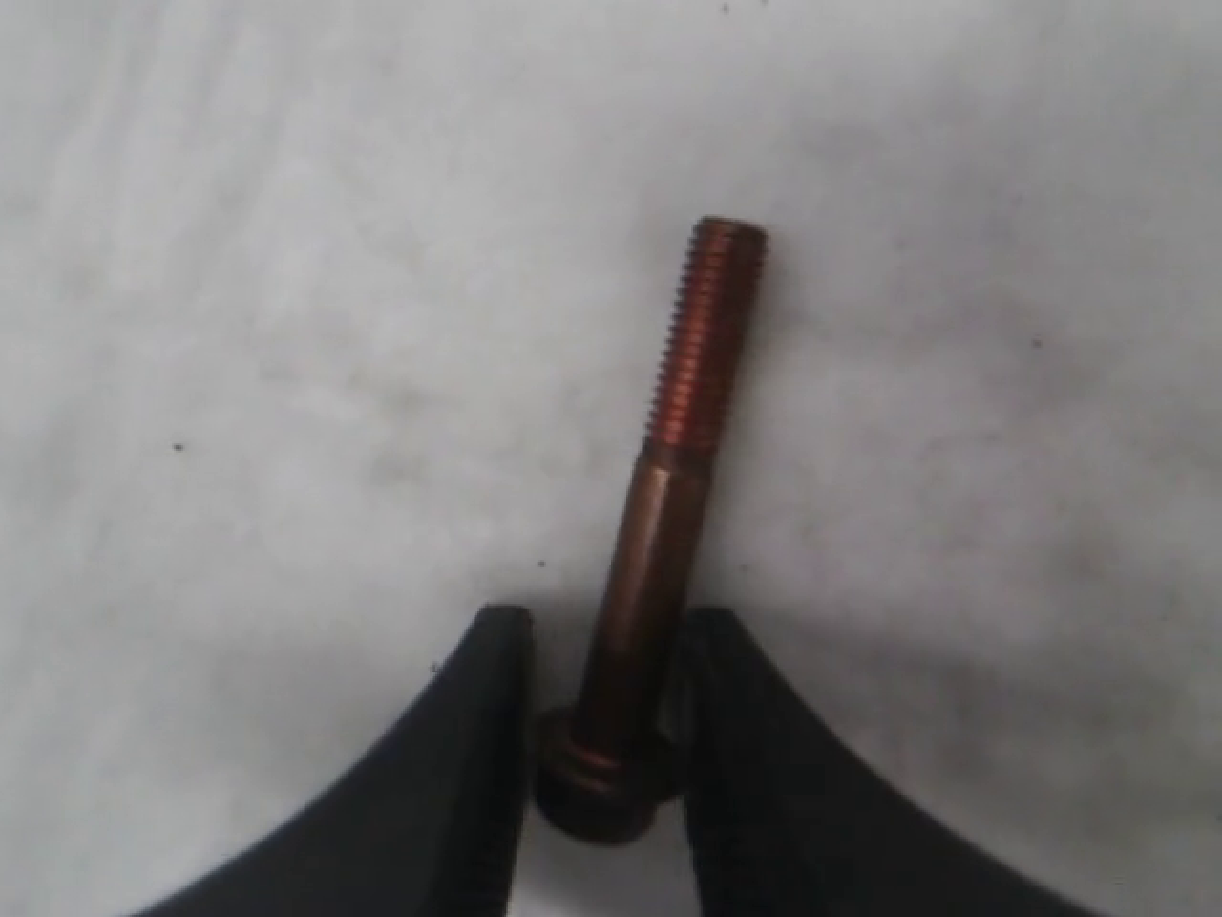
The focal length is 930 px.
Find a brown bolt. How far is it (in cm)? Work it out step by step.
Location: (604, 755)
Edges: (595, 841), (697, 225)
Apparent size = sqrt((697 - 595)**2 + (841 - 225)**2) = 624 px
Physical size ~ 7.0 cm
Distance from the camera = focal length * physical size / apparent size = 930 * 7.0 / 624 = 10.4 cm
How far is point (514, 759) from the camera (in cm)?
10.0
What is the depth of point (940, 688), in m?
0.119
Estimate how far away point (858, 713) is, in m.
0.121
